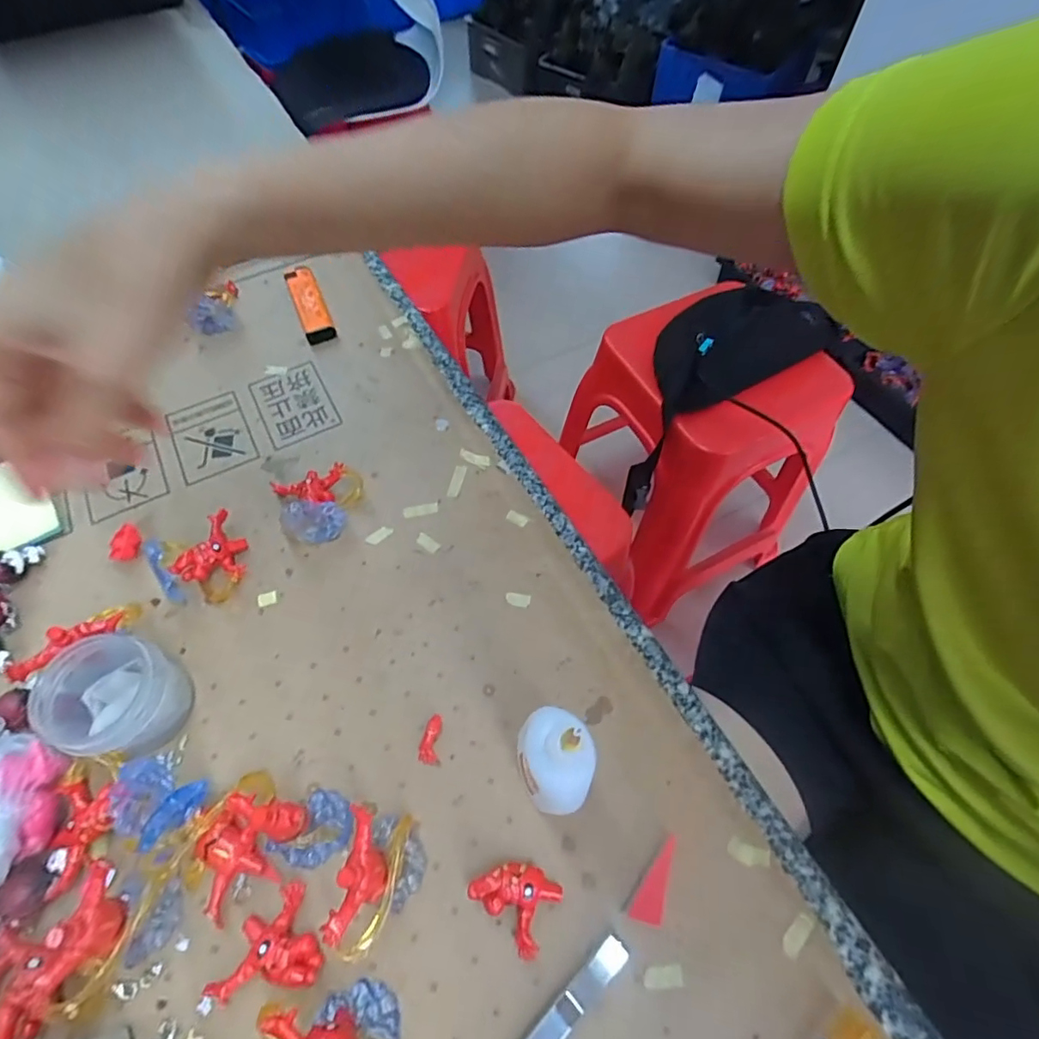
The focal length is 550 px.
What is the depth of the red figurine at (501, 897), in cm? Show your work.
Endpoints: (472, 880), (536, 955)
Actual span ≈ 4.5 cm
Span in pixels = √((536 − 472)² + (955 − 880)²) = 99 px
Distance = focal length × actual span ÷ span in pixels = 550 × 4.5 ÷ 99 = 25.0 cm
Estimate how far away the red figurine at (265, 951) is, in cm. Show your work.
Endpoints: (202, 992), (324, 957)
Actual span ≈ 5.6 cm
Span in pixels = √((324 − 202)² + (992 − 957)²) = 127 px
Distance = focal length × actual span ÷ span in pixels = 550 × 5.6 ÷ 127 = 24.3 cm
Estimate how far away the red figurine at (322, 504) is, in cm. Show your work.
Endpoints: (280, 517), (362, 493)
Actual span ≈ 5.4 cm
Span in pixels = √((362 − 280)² + (517 − 493)²) = 85 px
Distance = focal length × actual span ÷ span in pixels = 550 × 5.4 ÷ 85 = 34.9 cm
